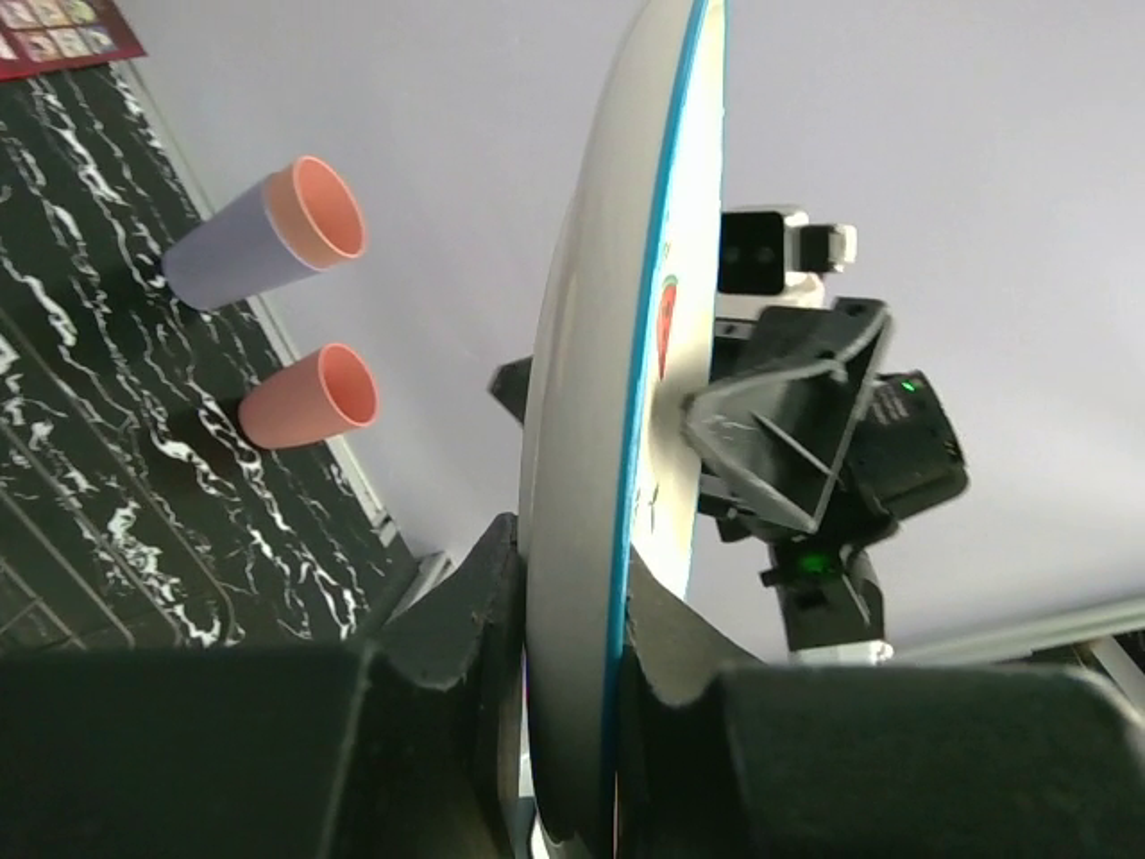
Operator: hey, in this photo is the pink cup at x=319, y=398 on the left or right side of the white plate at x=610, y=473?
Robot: left
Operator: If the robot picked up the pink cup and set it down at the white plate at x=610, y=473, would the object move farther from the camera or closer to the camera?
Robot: closer
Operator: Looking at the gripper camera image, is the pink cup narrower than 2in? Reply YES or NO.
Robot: NO
